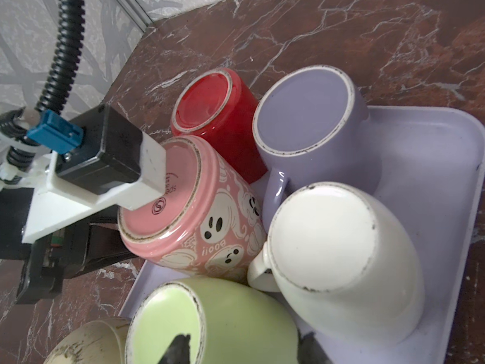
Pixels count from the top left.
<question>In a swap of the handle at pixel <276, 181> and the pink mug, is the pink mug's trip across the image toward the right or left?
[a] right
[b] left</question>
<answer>a</answer>
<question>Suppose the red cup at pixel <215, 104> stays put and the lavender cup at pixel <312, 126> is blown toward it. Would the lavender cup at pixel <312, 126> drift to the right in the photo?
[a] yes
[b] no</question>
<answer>b</answer>
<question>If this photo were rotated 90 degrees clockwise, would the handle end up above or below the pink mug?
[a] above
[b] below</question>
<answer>b</answer>
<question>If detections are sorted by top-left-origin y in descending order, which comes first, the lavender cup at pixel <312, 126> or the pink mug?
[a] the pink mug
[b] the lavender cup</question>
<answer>a</answer>
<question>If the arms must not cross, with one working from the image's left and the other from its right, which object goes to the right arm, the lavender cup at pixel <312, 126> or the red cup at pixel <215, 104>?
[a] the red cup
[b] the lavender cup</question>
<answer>b</answer>
